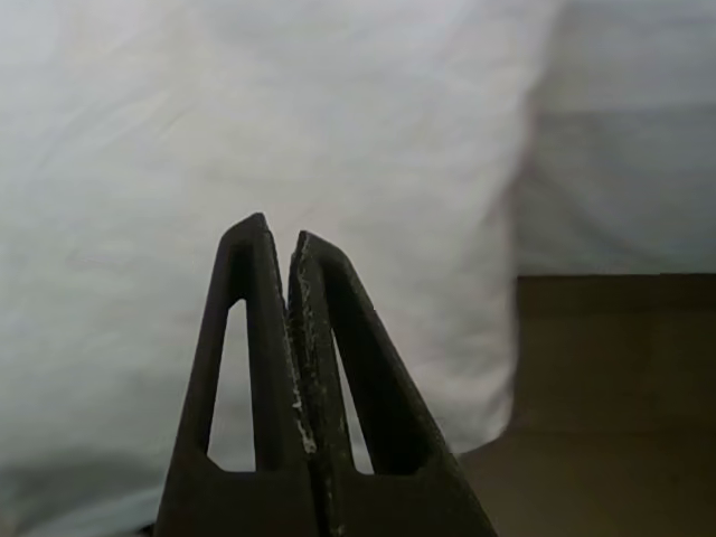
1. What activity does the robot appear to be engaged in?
Possibly handling fabric or bedding
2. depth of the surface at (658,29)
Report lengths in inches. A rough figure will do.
approximately 12 inches
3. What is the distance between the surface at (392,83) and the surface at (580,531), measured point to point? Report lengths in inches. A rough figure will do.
approximately 29 inches
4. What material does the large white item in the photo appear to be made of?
It appears to be made of soft fabric.
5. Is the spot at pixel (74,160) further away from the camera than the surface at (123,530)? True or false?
false
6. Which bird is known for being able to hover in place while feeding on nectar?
The hummingbird
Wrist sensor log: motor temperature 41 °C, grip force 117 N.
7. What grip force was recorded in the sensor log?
The recorded grip force was 117 N.
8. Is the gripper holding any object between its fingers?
No, the gripper's fingers appear closed together with nothing visible between them.
